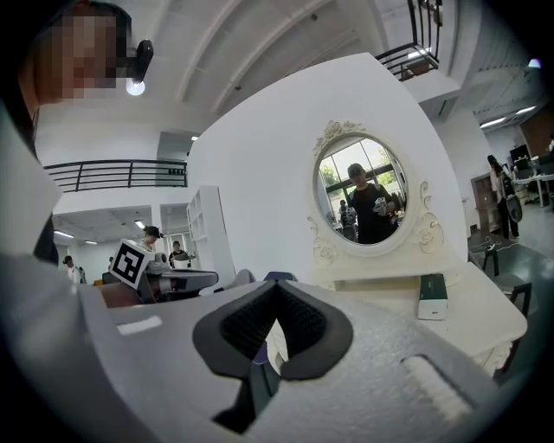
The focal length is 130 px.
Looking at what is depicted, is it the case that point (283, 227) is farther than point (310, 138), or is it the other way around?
point (283, 227)

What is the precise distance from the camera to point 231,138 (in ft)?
4.253

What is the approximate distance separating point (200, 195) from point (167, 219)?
3.304m

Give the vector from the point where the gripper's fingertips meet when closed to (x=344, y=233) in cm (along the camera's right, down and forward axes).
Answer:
(35.1, 2.2, 52.6)

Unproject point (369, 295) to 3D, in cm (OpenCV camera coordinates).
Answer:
(38.5, 32.6, 44.3)

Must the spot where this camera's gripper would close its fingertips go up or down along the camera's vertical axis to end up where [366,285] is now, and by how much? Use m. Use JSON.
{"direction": "down", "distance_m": 0.256}

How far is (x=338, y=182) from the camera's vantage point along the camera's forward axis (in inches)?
25.01

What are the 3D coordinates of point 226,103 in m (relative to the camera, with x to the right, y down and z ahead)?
(-1.811, -4.037, 3.538)

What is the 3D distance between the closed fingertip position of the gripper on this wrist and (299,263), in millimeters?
799

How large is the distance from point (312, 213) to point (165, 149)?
4.498m

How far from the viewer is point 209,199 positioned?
4.940 feet

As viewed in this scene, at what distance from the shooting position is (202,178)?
2.027 meters

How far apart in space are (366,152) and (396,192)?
0.231 m

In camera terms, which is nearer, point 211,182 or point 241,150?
point 241,150

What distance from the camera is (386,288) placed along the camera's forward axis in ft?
1.407

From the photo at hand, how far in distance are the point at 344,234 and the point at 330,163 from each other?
388mm

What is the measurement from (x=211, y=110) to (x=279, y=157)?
494.7 centimetres

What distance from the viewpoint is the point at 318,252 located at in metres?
0.713

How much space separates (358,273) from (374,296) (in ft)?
0.386

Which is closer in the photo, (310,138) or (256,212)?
(310,138)

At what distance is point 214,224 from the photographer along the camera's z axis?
1.480m

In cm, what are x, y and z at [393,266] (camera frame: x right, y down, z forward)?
(48.1, 20.2, 42.5)

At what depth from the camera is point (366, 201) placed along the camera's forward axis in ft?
1.829

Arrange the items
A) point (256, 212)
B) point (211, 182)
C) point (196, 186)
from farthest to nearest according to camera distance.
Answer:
point (196, 186)
point (211, 182)
point (256, 212)

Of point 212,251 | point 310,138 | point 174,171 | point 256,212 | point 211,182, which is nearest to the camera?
point 310,138

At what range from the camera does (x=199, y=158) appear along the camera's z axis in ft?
7.107

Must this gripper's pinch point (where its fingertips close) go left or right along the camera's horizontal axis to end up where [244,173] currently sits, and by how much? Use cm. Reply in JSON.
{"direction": "left", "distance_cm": 30.6}
